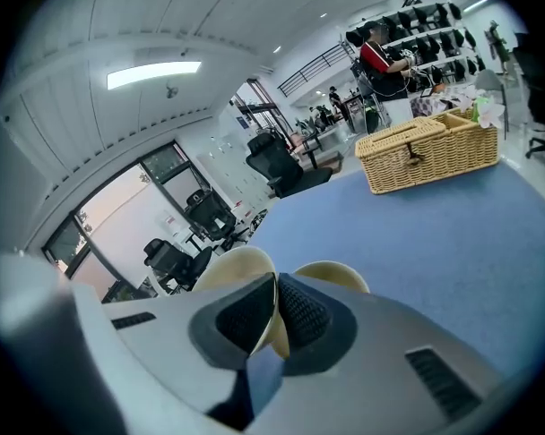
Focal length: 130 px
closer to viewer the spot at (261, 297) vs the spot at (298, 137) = spot at (261, 297)
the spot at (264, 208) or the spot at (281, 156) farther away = spot at (264, 208)
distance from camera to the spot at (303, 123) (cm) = 268
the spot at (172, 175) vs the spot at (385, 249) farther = spot at (172, 175)
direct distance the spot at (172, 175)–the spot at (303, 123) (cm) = 327
